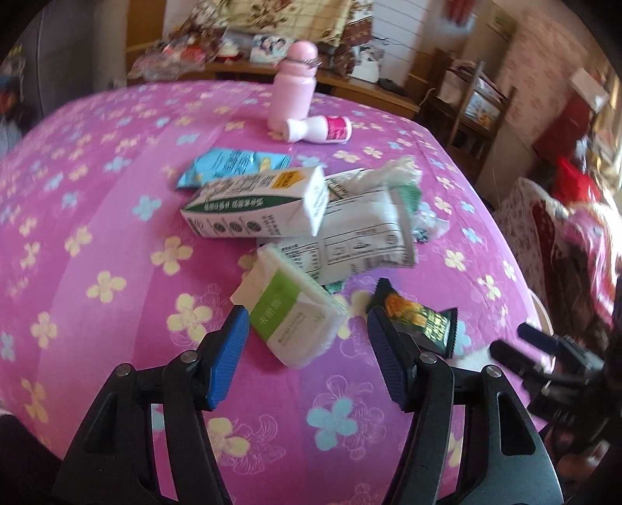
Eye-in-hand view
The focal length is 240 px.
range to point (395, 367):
0.08 m
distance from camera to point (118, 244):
0.18 m
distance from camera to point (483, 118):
1.03 m
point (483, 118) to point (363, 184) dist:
1.56 m
